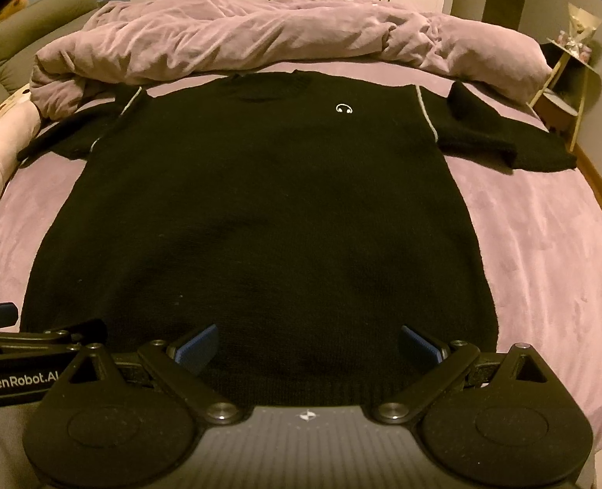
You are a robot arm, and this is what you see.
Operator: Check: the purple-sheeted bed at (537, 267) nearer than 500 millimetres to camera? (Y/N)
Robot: Y.
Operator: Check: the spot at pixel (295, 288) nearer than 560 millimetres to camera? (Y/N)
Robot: Y.
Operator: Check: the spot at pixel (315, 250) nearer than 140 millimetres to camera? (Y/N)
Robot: N.
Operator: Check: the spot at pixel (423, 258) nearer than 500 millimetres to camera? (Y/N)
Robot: Y.
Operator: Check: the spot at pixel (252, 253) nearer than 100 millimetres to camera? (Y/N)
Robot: N.
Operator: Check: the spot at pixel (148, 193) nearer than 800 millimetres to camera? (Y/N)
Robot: Y.
